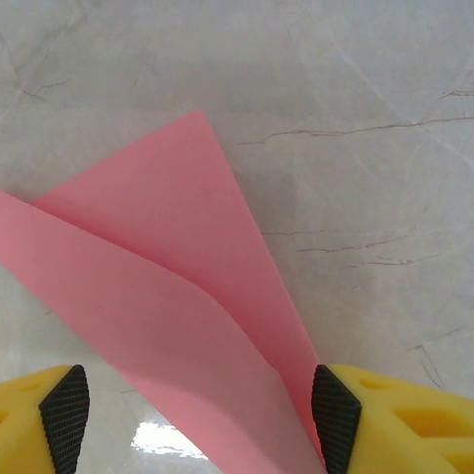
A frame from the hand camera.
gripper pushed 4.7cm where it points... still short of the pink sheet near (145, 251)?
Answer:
no
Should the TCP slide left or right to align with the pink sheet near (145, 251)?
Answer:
left
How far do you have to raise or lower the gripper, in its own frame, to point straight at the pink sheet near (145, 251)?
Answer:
2.1cm up
